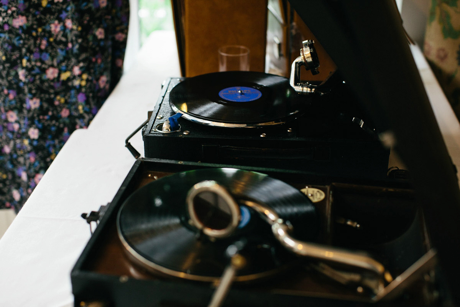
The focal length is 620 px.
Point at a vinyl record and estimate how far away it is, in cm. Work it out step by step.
Position in the image: (199, 254)
Endpoints: (118, 230), (315, 219)
Apparent span = sqrt((315 - 118)^2 + (230 - 219)^2) = 197 px
Actual span ≈ 25.4 cm
Depth = focal length * actual span / apparent span = 620 * 25.4 / 197 = 79.9 cm
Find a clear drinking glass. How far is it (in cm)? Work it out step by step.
Position in the image: (234, 58)
Endpoints: (219, 58), (248, 58)
Apparent span = 248 - 219 = 29 px
Actual span ≈ 6.9 cm
Depth = focal length * actual span / apparent span = 620 * 6.9 / 29 = 147.5 cm
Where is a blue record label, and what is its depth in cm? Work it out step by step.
Position in the image: (240, 94)
Endpoints: (219, 94), (261, 94)
Apparent span = 261 - 219 = 42 px
Actual span ≈ 7.8 cm
Depth = focal length * actual span / apparent span = 620 * 7.8 / 42 = 115.1 cm
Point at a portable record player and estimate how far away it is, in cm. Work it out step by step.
Position in the image: (264, 125)
Endpoints: (151, 112), (387, 149)
Apparent span = sqrt((387 - 151)^2 + (149 - 112)^2) = 239 px
Actual span ≈ 39.5 cm
Depth = focal length * actual span / apparent span = 620 * 39.5 / 239 = 102.5 cm
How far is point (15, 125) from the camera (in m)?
1.721
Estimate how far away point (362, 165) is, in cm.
100.4
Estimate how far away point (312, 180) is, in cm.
91.0
